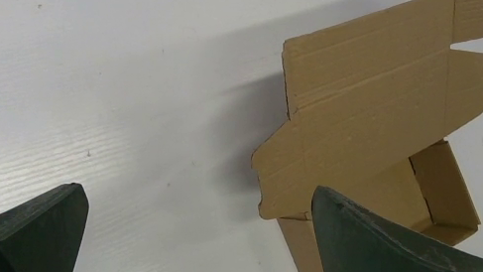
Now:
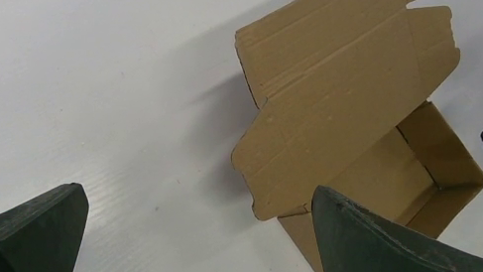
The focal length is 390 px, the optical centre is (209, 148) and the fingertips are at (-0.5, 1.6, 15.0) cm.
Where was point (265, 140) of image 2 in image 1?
[286, 147]
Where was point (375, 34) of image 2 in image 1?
[413, 67]
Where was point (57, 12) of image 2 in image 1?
out of view
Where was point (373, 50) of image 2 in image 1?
[407, 82]
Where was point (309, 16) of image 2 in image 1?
[356, 39]
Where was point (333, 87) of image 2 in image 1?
[360, 110]
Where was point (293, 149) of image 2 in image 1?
[308, 160]
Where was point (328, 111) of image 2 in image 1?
[350, 132]
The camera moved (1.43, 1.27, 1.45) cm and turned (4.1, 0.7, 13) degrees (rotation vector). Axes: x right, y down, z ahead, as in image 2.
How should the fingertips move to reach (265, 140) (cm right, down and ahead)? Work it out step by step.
Same point in image 1: (286, 147)
Lens distortion: small
Corrected for the turn = (286, 147) rotated by (-4.1, -0.7, -13) degrees = (282, 158)
Disparity in y = 158 - 140 = 18 px
Pixels from centre = 158 - 148 = 10 px
Depth = (focal length × move down - pixels from centre × move ahead) / disparity = (390 × 1.27 - 10 × 1.45) / 18 = (495.3 - 14.5) / 18 = 480.8 / 18 = 26.7 cm
Right of the camera = (x - centre x) × depth / focal length = (265 - 209) × 26.7 / 390 = 3.8 cm
Down from the camera = (y - centre y) × depth / focal length = (140 - 148) × 26.7 / 390 = -0.5 cm
Offset = (right, down, depth) - fingertips = (3.8, -0.5, 26.7) - (-0.5, 1.6, 15.0) = (4.3, -2.1, 11.7) cm
Between the fingers? no
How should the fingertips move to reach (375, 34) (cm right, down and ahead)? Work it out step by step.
Same point in image 1: (413, 67)
Lens distortion: small
Corrected for the turn = (413, 67) rotated by (-4.1, -0.7, -13) degrees = (384, 54)
Disparity in y = 54 - 34 = 20 px
Pixels from centre = 54 - 148 = -94 px
Depth = (focal length × move down - pixels from centre × move ahead) / disparity = (390 × 1.27 - (-94) × 1.45) / 20 = (495.3 - (-136.3)) / 20 = 631.6 / 20 = 31.6 cm
Right of the camera ≈ 13.6 cm
Down from the camera ≈ -9.4 cm
Offset = (right, down, depth) - fingertips = (13.6, -9.4, 31.6) - (-0.5, 1.6, 15.0) = (14.1, -11.0, 16.6) cm
Between the fingers? no
